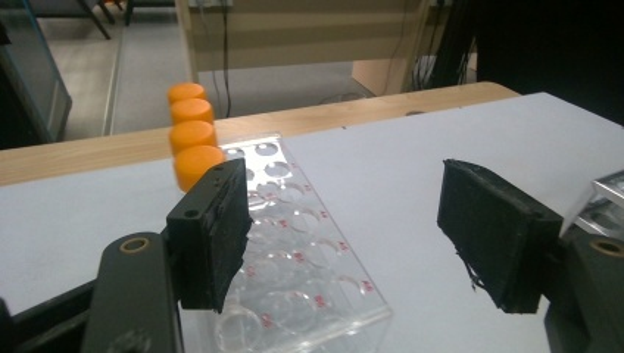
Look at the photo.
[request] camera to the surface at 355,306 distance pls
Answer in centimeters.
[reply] About 14.0 centimeters.
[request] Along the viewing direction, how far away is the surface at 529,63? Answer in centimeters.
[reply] 116.5 centimeters.
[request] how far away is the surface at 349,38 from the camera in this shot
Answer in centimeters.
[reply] 156.6 centimeters or so.
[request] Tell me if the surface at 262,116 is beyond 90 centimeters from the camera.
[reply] No
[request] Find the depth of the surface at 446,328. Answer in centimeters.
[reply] 20.7 centimeters from the camera.
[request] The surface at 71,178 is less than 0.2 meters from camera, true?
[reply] No
